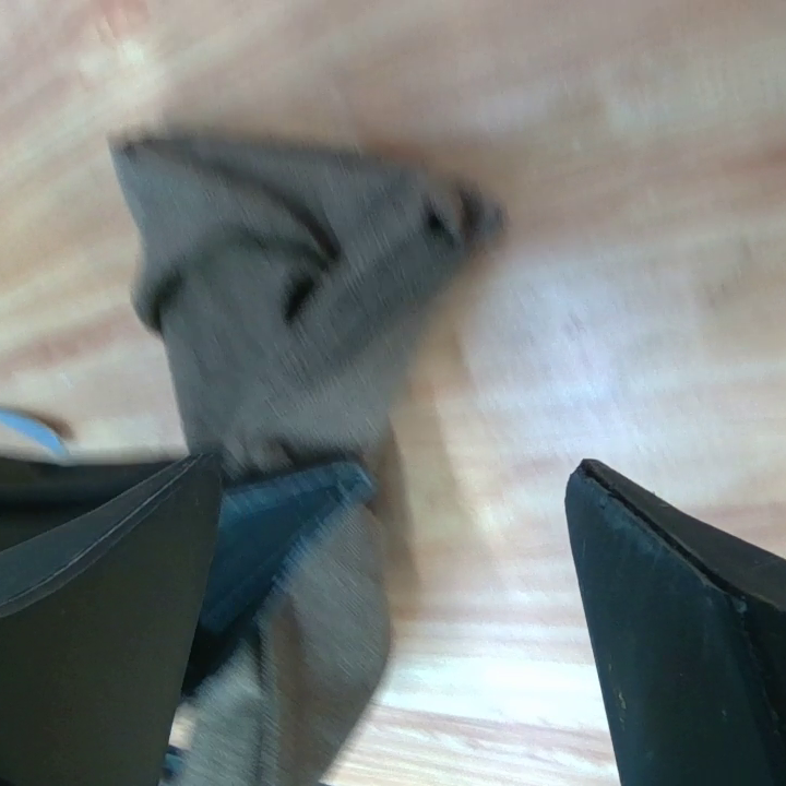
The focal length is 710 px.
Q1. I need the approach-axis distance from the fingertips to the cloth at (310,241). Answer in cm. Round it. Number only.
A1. 8

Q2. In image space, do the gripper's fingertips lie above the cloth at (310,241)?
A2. no

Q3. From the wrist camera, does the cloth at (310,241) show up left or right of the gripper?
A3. left

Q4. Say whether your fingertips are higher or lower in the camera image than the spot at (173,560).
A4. higher

